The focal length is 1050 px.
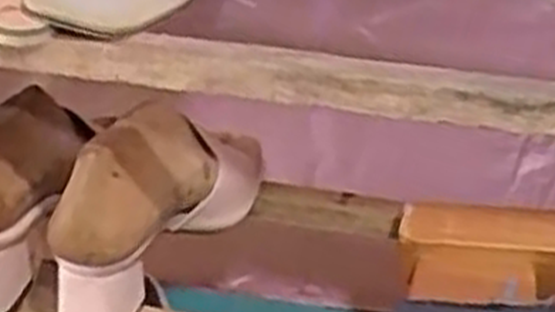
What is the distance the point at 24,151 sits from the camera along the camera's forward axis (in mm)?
709

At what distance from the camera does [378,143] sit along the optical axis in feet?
3.646

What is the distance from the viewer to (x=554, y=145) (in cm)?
103.8

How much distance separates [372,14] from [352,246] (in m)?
0.253

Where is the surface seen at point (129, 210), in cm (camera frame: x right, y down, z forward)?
(-9.3, 3.5, 66.1)

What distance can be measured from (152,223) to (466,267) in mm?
221

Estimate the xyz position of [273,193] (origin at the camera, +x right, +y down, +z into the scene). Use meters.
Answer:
(-0.003, 0.029, 0.813)

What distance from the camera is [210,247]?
1.140 meters

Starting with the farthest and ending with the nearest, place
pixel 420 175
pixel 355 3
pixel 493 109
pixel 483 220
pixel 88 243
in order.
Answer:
1. pixel 420 175
2. pixel 355 3
3. pixel 483 220
4. pixel 88 243
5. pixel 493 109

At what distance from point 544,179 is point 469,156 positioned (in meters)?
0.079

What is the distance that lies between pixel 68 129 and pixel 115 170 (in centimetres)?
12.3

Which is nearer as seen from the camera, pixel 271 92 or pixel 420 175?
pixel 271 92

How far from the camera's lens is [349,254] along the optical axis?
1.128 m

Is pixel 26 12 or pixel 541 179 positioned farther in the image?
pixel 541 179

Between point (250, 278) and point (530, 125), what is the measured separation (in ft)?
2.101

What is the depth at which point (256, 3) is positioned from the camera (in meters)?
1.039

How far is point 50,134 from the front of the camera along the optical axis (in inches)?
28.92

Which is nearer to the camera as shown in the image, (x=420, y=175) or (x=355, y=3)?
(x=355, y=3)

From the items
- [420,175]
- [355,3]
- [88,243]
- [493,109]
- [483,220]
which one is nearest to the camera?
[493,109]

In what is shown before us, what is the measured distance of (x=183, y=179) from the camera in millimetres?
717

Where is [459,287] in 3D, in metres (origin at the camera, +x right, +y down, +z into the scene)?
(0.118, 0.086, 0.698)

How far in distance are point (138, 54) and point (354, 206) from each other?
0.275 meters

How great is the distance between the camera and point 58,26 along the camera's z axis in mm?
592
